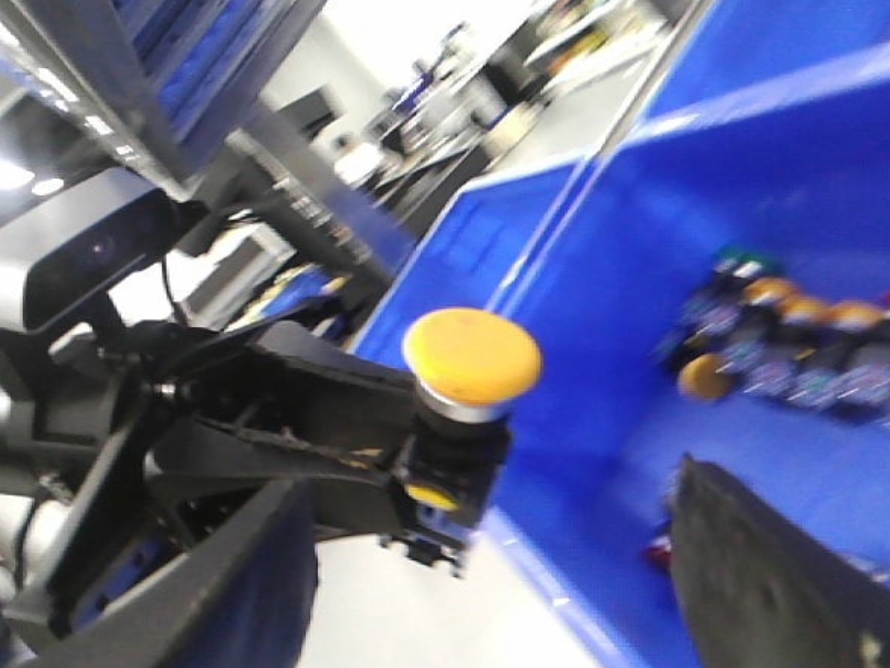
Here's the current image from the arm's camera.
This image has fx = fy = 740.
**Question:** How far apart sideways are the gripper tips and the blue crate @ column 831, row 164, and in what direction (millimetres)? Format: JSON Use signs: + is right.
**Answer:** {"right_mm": 219}

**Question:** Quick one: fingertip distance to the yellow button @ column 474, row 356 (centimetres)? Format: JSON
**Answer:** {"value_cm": 8.9}

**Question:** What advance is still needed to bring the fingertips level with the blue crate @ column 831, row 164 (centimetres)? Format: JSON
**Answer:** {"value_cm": 38.7}

